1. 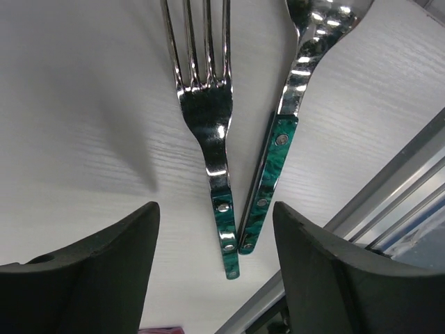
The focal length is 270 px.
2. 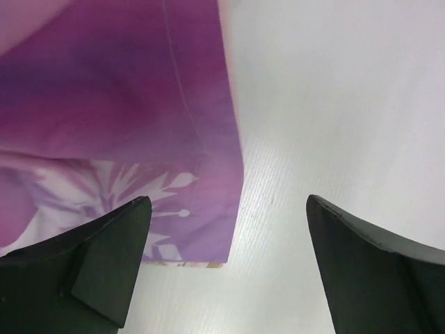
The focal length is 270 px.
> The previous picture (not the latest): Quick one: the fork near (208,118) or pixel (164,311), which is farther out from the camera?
Pixel (164,311).
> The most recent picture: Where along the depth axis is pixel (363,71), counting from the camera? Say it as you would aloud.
Twenty-eight centimetres.
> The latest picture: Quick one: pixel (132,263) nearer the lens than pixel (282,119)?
Yes.
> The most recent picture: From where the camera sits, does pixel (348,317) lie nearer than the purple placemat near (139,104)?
Yes.
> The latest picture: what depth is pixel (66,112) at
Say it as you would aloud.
Twenty centimetres.
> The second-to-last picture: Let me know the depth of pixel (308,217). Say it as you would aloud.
Twenty centimetres.
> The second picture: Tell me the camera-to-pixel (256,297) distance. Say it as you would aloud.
Thirty-one centimetres.
